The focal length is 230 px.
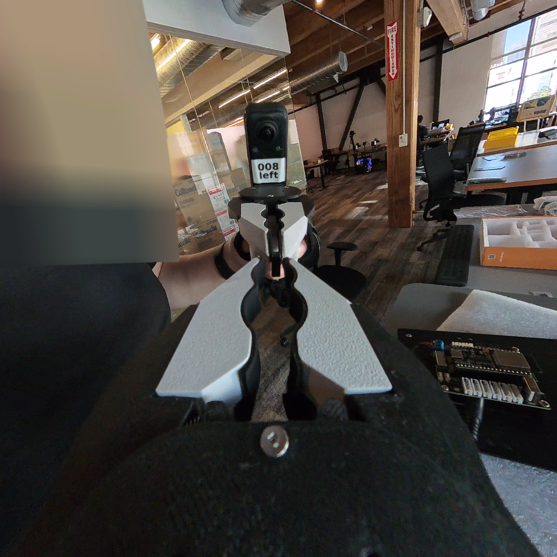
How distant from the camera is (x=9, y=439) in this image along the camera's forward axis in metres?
0.185

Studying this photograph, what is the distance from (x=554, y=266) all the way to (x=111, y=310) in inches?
50.59

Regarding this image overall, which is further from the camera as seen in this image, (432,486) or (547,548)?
(547,548)

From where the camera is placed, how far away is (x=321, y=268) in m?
1.769

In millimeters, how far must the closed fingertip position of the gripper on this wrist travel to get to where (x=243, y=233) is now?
61

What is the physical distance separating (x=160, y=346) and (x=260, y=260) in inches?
2.61

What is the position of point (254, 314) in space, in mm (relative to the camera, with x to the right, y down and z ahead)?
(-11, 16, 106)

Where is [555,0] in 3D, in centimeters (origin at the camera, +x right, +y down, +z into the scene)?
(544.1, -546.9, 459.6)

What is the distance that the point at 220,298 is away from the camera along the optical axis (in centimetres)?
9.9

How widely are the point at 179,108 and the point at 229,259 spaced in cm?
260.6

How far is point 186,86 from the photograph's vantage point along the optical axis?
7.272 feet

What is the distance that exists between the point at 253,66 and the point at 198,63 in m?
0.924

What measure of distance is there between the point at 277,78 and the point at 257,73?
320 millimetres

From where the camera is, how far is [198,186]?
2.341 m

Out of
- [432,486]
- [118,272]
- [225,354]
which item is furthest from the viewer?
[118,272]

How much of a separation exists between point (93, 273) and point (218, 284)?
167 millimetres

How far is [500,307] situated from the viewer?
294mm

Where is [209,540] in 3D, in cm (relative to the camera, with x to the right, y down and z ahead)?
(-1.1, 4.3, 3.8)

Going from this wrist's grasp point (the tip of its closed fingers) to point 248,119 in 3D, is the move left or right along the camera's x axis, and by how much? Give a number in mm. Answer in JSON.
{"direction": "left", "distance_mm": 28}

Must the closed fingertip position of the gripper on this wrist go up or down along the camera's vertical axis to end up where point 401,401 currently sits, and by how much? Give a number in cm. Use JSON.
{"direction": "down", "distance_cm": 4.5}

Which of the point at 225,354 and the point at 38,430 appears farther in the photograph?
the point at 38,430

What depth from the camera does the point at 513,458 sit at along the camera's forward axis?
167 millimetres

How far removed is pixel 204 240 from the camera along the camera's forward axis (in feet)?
8.130

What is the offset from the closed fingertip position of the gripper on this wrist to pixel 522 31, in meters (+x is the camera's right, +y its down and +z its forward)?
(5.175, -5.215, 4.799)

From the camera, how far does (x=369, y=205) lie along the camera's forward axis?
457.2 cm

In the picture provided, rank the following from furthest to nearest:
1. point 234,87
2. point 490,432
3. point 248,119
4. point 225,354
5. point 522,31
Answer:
point 522,31
point 234,87
point 248,119
point 490,432
point 225,354
